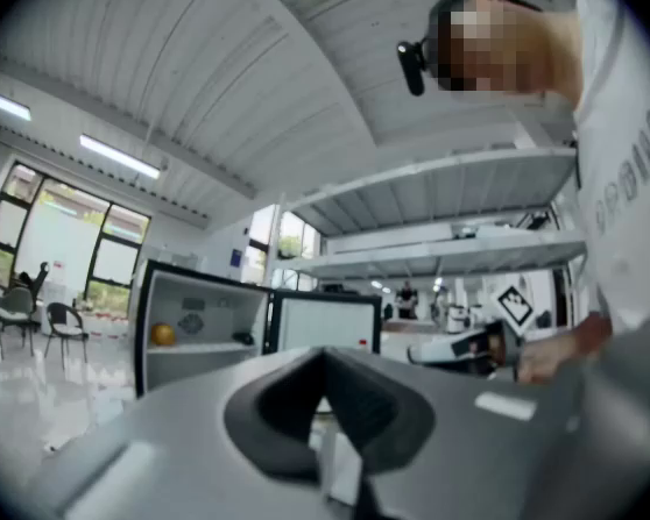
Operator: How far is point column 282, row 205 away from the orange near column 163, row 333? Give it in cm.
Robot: about 105.4 cm
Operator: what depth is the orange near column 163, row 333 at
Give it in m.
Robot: about 0.343 m
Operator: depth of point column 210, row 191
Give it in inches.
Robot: about 99.5 in
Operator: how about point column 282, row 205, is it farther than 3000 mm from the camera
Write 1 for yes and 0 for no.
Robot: 0
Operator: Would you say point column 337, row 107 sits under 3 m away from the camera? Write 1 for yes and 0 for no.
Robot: 1
